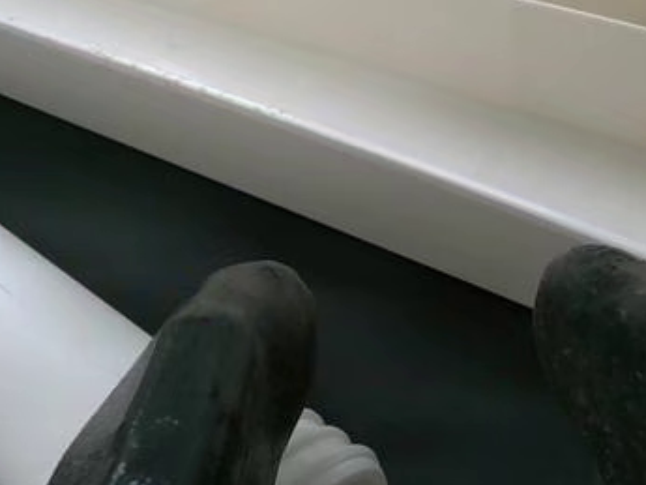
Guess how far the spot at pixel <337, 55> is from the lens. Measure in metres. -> 0.218 metres
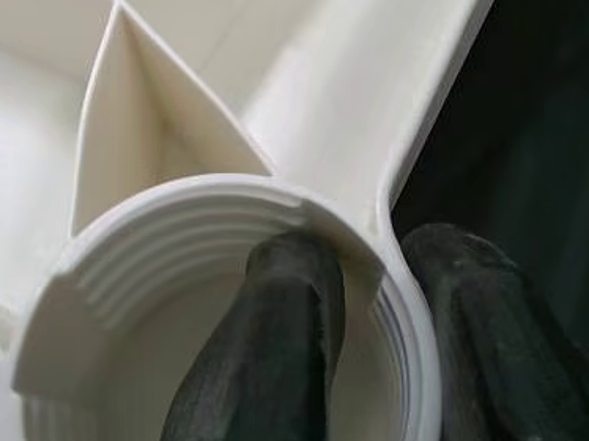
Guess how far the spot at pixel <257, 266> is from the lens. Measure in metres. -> 0.083 metres
